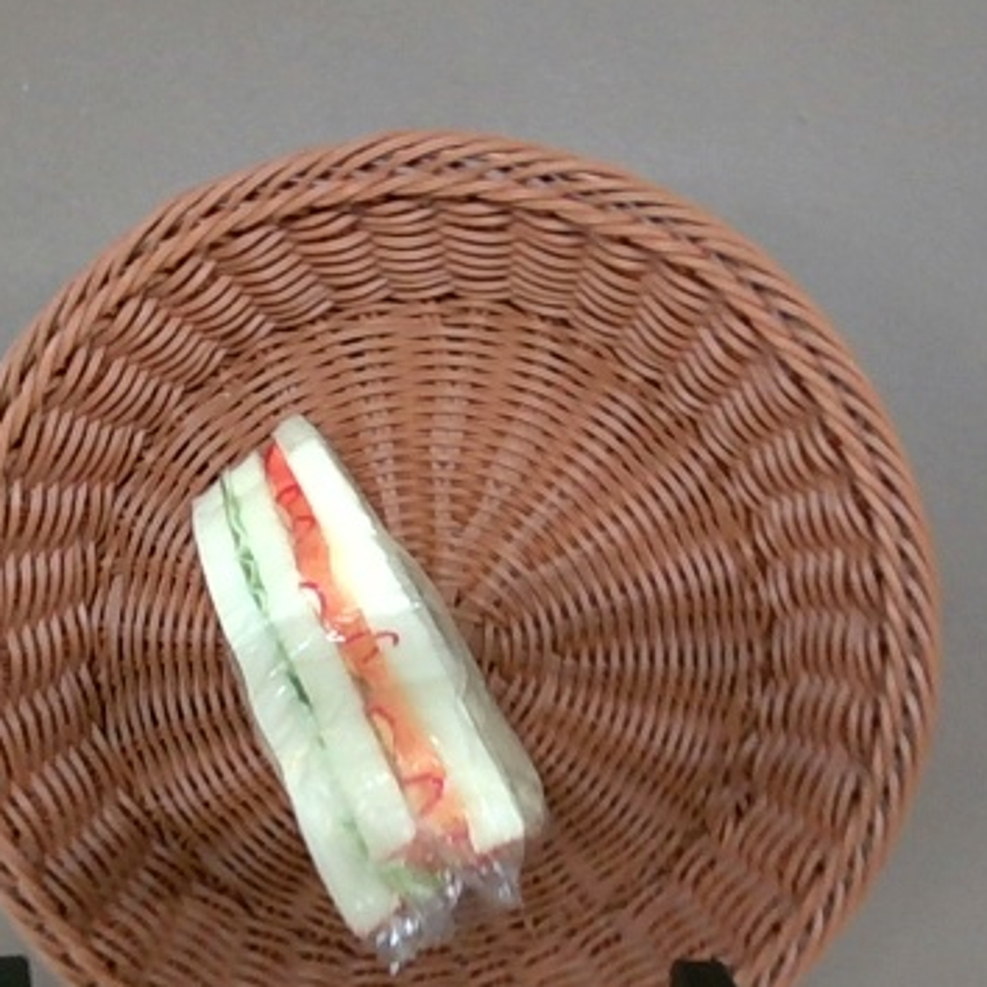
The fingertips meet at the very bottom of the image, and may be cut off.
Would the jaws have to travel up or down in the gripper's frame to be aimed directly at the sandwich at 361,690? up
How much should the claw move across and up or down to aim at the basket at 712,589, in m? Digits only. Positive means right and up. 0.100, 0.034
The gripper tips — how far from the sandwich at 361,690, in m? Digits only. 0.108
